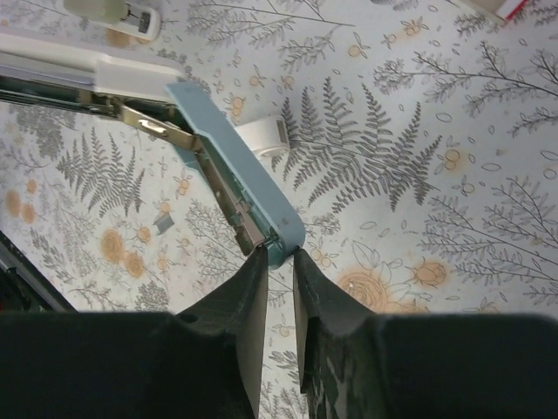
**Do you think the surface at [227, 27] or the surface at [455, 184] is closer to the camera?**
surface at [455, 184]

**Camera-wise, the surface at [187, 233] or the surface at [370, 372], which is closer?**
surface at [370, 372]

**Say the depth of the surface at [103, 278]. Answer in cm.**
40.7

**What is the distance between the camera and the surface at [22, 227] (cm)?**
48.0

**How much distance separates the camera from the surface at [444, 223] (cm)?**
23.7

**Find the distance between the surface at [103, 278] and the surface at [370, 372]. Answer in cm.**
43.9

